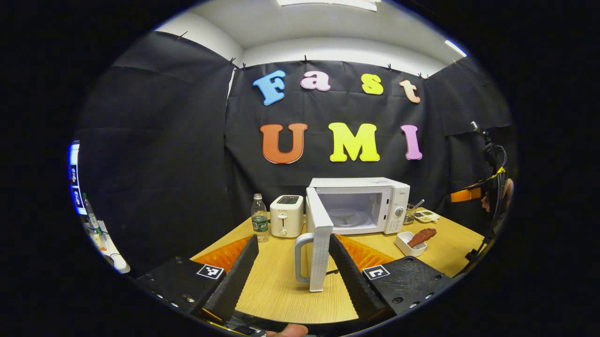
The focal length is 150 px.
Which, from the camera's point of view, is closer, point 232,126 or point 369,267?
point 369,267

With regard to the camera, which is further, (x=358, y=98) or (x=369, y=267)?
(x=358, y=98)

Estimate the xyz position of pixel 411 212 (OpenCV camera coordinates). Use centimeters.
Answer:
(55.6, 22.8, 54.1)

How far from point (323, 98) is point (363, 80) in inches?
15.36

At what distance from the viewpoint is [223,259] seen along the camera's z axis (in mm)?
86

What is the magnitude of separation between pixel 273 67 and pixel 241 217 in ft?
4.362

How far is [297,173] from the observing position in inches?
36.55

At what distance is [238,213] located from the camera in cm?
94.8

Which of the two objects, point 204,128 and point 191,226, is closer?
point 191,226

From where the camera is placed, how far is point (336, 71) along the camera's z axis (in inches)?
34.55

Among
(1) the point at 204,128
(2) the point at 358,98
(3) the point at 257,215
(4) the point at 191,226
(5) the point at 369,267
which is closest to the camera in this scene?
(5) the point at 369,267

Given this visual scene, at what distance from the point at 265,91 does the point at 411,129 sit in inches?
43.30

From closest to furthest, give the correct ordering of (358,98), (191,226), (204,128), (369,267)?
1. (369,267)
2. (191,226)
3. (204,128)
4. (358,98)

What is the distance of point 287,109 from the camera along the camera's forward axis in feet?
3.046

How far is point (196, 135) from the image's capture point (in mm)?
698

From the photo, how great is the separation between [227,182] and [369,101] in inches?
45.99

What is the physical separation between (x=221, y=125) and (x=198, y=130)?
17.9 cm

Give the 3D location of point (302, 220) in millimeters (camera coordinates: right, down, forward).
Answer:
(21, 223, 565)

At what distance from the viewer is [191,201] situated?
66.3 cm

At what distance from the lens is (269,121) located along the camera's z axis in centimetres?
93.4

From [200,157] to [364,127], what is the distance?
103.5cm

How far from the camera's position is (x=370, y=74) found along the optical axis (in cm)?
84.3

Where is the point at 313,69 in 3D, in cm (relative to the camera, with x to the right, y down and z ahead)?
(12.7, -89.0, 89.8)
